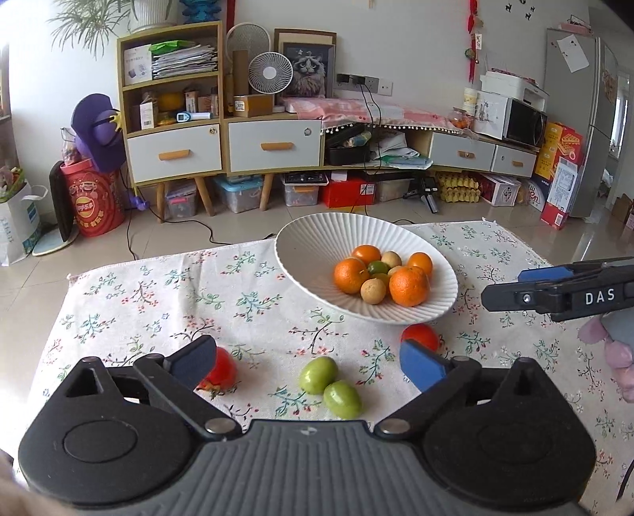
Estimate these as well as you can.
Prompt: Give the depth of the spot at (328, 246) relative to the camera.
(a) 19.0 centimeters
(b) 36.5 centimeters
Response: b

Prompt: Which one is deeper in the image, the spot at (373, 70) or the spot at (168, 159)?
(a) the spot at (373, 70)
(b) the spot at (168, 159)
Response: a

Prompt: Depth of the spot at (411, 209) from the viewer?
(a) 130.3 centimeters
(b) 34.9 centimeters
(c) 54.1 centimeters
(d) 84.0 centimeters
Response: a

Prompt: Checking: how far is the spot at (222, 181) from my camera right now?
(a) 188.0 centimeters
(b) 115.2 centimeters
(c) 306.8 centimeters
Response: b

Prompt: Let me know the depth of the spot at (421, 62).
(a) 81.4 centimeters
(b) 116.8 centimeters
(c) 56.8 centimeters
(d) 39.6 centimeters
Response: b

